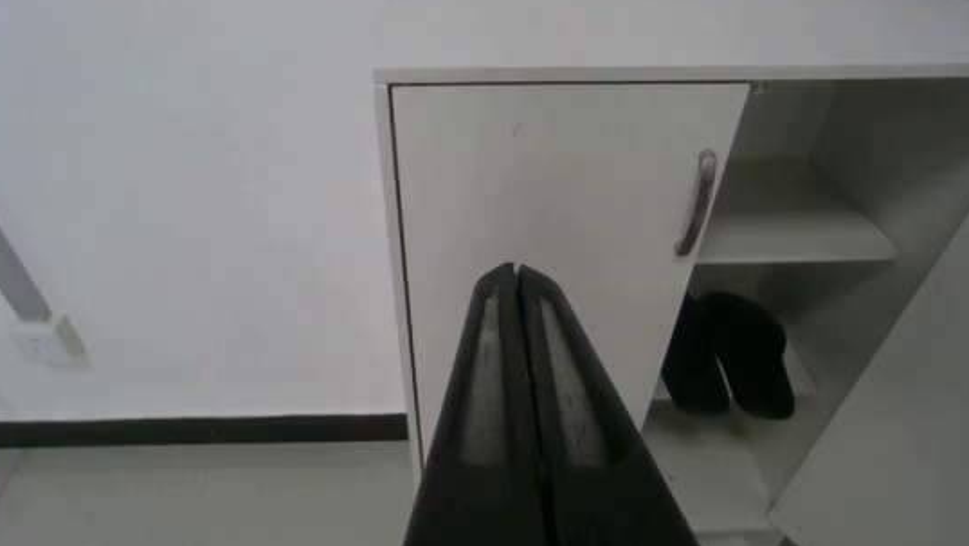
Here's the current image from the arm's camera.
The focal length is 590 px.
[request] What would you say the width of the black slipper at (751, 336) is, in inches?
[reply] 3.9in
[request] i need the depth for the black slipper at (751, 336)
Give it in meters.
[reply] 0.861m
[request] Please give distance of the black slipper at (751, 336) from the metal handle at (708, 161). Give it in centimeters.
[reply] 47.0cm
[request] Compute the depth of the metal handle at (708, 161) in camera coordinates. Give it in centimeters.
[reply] 48.2cm
